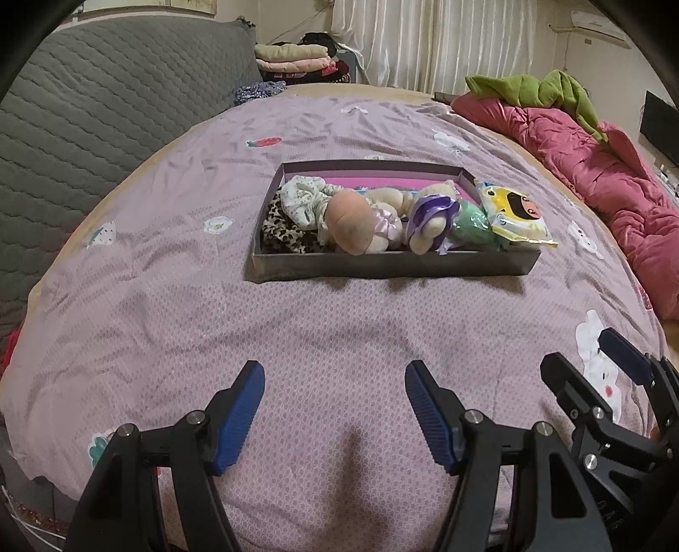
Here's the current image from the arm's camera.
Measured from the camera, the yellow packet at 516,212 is 8 inches away.
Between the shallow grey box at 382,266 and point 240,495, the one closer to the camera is point 240,495.
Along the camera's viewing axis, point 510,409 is 6 inches out.
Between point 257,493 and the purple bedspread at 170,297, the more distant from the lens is the purple bedspread at 170,297.
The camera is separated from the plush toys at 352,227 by 8 inches.
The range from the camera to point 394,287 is 9 inches.
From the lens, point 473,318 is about 8 inches away.
